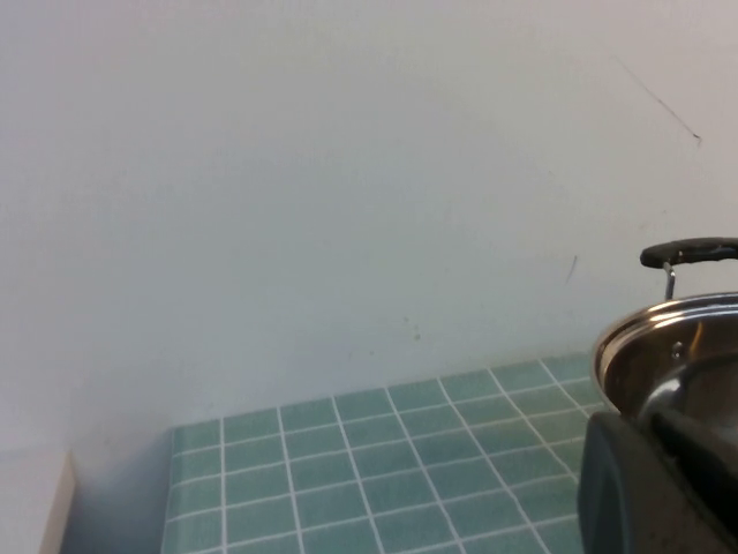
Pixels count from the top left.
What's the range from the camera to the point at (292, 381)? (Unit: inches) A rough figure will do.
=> Around 25 in.
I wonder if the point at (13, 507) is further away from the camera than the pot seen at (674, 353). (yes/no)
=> yes
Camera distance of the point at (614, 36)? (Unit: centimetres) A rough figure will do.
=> 57 cm or so.
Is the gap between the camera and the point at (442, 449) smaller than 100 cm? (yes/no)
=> yes
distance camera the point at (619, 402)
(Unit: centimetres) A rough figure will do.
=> 41 cm from the camera.
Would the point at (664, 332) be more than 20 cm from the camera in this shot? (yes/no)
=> yes
